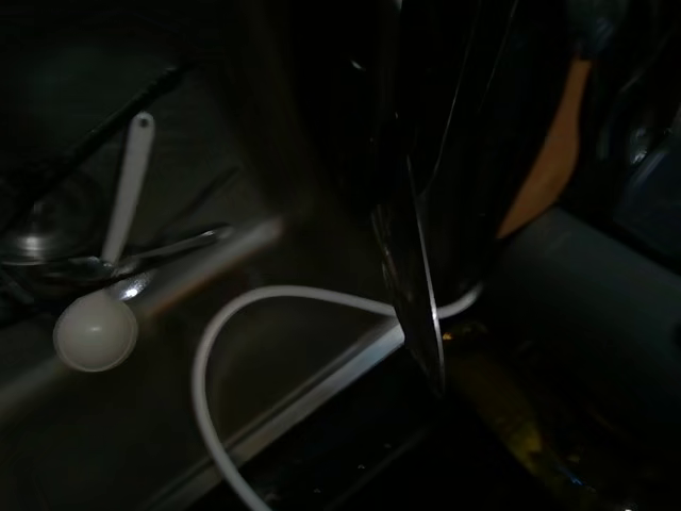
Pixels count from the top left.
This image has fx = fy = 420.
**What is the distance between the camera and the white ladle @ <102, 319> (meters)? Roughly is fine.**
~0.43 m

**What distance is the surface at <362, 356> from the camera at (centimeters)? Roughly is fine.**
~43 cm

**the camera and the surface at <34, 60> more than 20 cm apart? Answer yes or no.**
Yes

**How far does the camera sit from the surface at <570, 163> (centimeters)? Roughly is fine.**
~34 cm

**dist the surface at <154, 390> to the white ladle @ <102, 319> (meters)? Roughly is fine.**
~0.09 m

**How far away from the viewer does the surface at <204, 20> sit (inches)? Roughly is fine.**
~13 in

